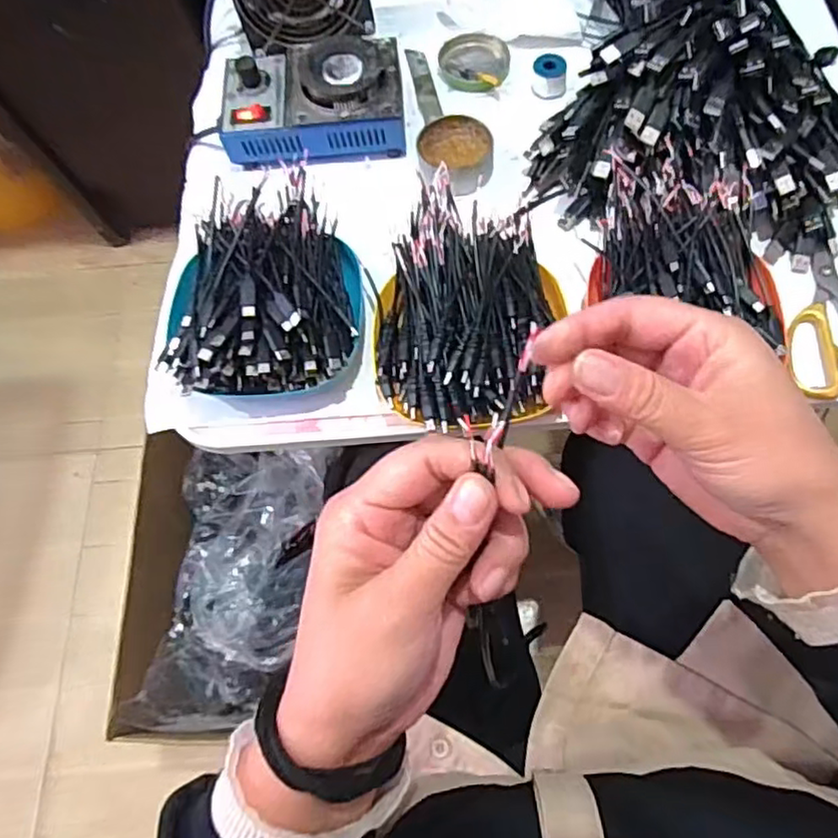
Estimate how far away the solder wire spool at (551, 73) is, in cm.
58.6
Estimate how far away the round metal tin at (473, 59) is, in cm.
61.2
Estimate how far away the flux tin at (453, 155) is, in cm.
55.8
